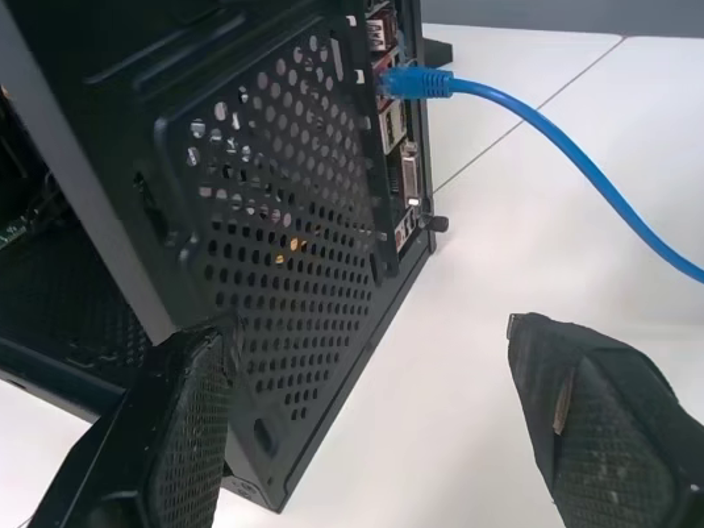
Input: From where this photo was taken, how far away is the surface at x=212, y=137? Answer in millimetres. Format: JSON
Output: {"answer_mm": 143}
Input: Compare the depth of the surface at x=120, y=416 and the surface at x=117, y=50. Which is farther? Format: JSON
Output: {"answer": "surface at x=117, y=50"}
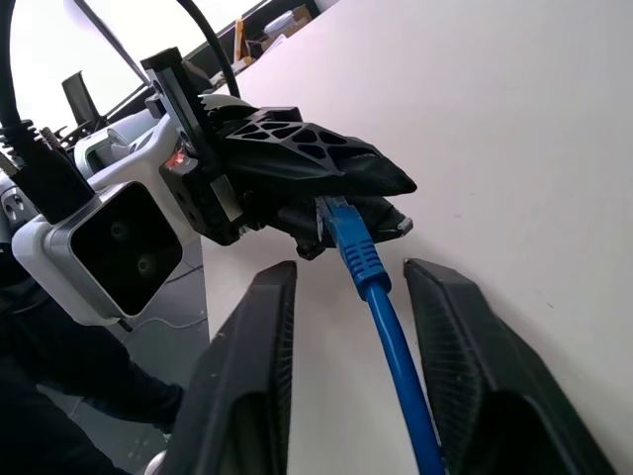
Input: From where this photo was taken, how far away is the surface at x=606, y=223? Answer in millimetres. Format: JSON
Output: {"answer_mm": 171}
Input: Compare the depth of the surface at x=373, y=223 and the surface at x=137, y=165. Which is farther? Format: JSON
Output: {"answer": "surface at x=137, y=165"}
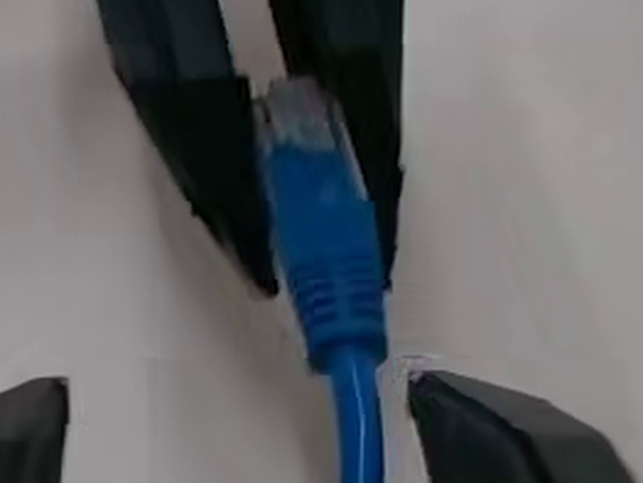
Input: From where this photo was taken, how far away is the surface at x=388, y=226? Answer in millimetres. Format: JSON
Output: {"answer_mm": 137}
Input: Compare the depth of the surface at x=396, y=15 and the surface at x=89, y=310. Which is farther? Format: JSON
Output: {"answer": "surface at x=89, y=310"}
